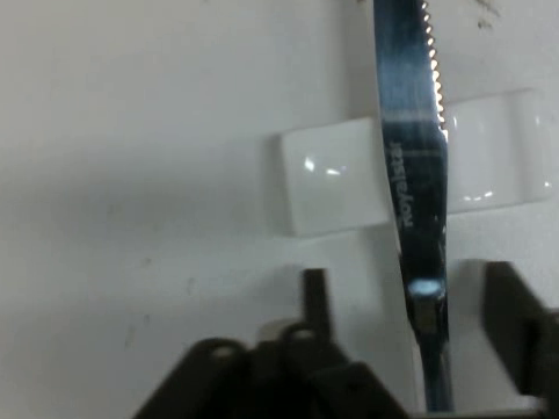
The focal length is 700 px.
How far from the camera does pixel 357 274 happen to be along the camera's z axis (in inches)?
8.46

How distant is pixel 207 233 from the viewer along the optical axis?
8.71 inches

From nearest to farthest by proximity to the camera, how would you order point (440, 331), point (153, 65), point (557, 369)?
point (557, 369) → point (440, 331) → point (153, 65)

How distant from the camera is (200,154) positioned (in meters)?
0.222

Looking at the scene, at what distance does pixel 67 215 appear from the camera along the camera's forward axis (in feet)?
0.744

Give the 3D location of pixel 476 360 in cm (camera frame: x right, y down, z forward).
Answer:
(5.9, 4.5, 20.9)

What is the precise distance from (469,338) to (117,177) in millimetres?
120

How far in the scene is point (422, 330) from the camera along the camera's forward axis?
8.03 inches

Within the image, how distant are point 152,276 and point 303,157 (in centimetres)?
6.3

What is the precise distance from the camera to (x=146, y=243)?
224 mm

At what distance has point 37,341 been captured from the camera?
227mm

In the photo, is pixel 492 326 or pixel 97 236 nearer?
pixel 492 326

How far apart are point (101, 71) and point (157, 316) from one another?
80 mm

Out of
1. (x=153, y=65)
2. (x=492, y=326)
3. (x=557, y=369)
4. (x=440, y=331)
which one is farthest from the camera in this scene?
(x=153, y=65)

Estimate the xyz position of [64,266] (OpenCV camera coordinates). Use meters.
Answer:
(-0.069, 0.018, 0.227)

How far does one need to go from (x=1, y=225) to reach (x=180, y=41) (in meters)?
0.082

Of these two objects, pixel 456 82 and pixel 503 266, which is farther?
pixel 456 82

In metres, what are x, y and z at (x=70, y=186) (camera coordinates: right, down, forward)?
(-0.067, -0.007, 0.227)

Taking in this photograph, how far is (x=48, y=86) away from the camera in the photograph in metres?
0.228

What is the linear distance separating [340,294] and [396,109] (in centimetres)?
5.9

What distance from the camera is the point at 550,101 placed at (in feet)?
0.682

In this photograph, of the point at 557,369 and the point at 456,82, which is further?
the point at 456,82
